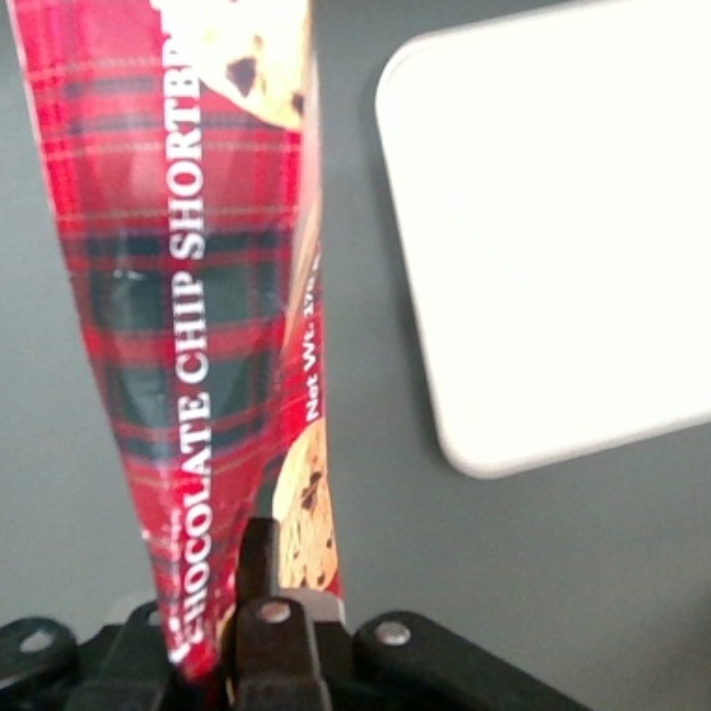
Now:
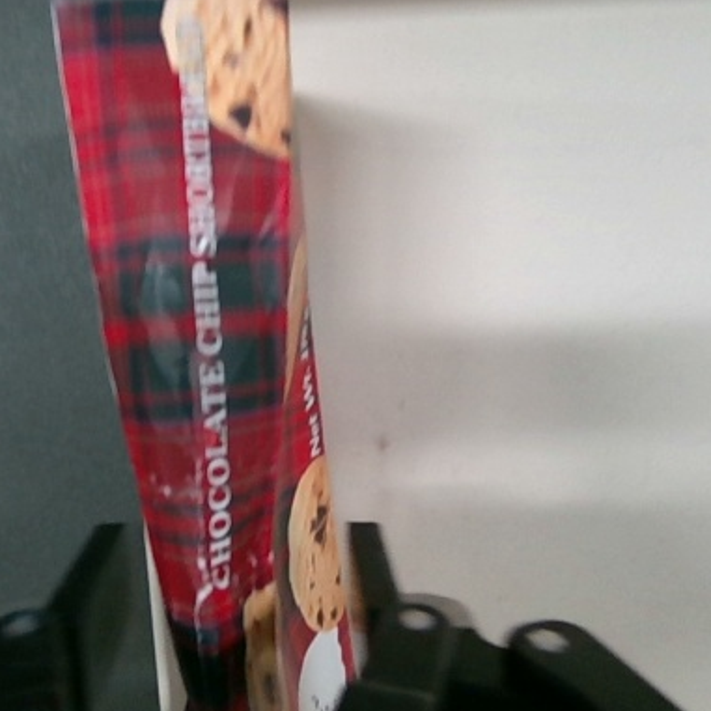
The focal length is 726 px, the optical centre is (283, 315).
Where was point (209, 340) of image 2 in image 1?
moved
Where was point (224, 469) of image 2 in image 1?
moved
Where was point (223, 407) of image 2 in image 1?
moved
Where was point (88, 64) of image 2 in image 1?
moved
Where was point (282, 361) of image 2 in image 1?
moved
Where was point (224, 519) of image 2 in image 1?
moved
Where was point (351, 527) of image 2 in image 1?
on the gripper
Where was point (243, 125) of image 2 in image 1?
moved
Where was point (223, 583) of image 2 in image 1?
moved
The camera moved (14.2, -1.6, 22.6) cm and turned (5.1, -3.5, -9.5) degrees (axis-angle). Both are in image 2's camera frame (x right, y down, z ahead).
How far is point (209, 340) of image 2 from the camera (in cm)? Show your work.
In image 1: it moved, so can't triangulate
Depth ≈ 11.6 cm
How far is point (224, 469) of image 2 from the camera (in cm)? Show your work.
In image 1: it moved, so can't triangulate
Depth ≈ 11.8 cm
